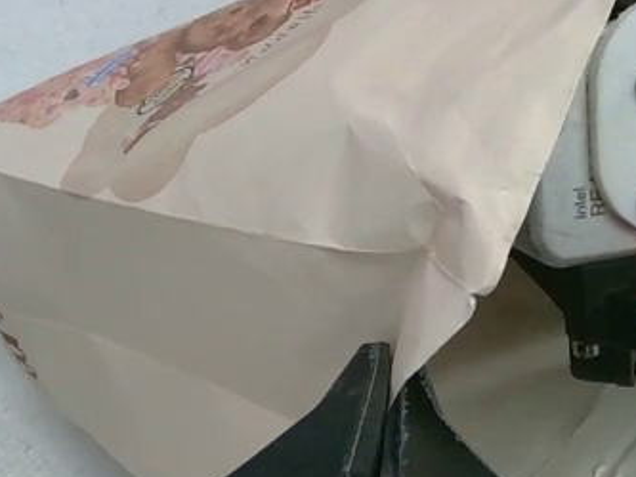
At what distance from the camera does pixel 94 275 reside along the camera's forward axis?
0.211 meters

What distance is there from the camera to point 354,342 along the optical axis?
143 mm

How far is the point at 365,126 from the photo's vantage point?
137mm

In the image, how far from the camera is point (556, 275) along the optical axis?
0.462ft

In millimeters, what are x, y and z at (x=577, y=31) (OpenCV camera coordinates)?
(42, -34, 120)

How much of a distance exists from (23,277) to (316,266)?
141mm

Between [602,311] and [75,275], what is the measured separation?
149 mm

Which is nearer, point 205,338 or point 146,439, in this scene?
point 205,338

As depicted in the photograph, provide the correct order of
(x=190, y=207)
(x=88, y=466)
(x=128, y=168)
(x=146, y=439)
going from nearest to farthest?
1. (x=190, y=207)
2. (x=128, y=168)
3. (x=146, y=439)
4. (x=88, y=466)

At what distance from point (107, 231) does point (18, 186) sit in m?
0.047

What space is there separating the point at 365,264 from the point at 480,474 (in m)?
0.056

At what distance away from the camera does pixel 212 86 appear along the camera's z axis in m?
0.187

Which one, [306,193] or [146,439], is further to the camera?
[146,439]

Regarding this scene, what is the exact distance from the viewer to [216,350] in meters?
0.180

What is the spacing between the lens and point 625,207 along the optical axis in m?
0.122

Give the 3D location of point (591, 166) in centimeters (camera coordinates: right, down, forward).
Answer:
(4.6, -1.2, 12.3)

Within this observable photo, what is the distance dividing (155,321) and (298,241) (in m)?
0.068

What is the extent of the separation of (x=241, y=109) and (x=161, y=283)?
0.047m

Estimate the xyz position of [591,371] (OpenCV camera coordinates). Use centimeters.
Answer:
(7.0, 3.4, 18.5)

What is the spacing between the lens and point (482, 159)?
0.117 meters

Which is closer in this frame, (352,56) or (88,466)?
(352,56)

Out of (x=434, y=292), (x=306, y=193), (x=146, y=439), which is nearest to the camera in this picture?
(x=434, y=292)

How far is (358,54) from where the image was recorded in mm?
155
